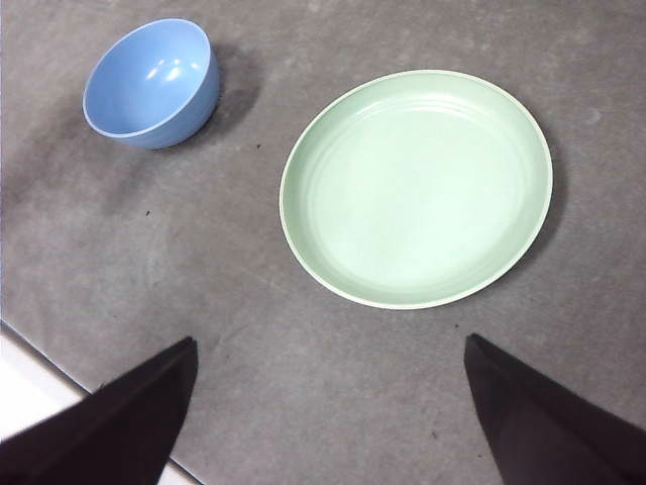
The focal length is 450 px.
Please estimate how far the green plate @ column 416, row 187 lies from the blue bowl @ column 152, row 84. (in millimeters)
310mm
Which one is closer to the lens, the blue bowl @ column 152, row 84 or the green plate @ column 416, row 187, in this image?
The green plate
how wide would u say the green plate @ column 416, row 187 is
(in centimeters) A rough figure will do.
20cm
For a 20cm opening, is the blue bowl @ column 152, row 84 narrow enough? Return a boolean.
True
